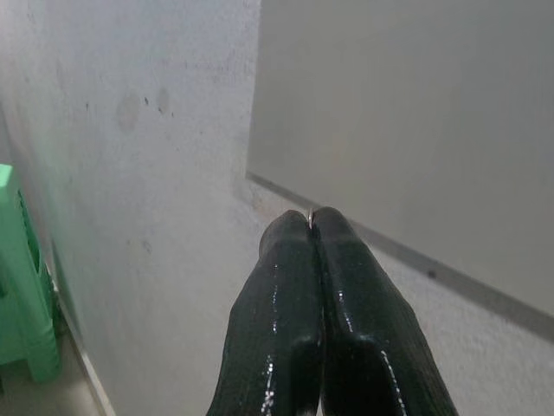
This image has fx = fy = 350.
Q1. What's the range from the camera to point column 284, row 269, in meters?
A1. Depth: 0.067 meters.

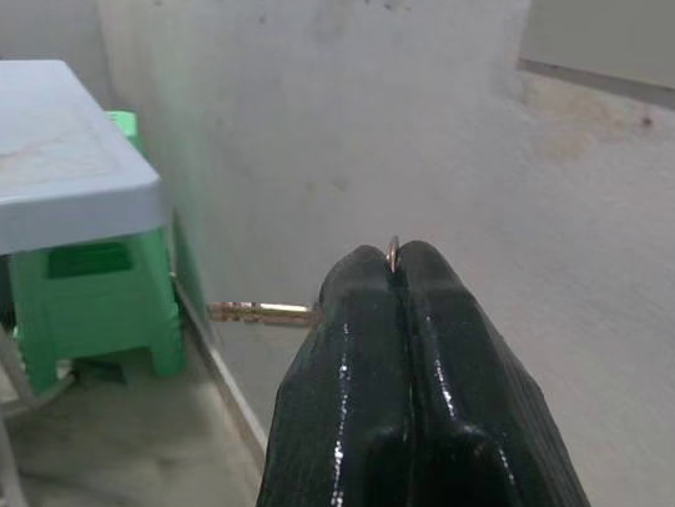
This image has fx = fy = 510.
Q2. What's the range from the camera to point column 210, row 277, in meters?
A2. Depth: 1.055 meters.

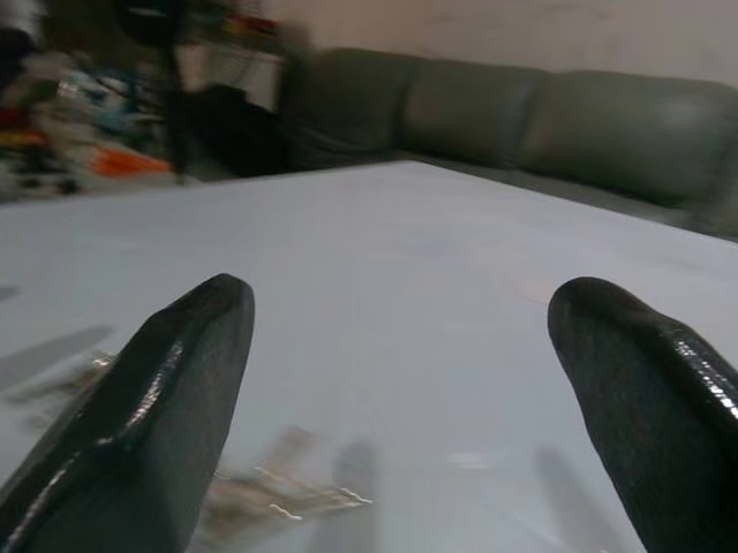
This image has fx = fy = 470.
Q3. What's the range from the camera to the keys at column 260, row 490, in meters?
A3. Depth: 0.170 meters.

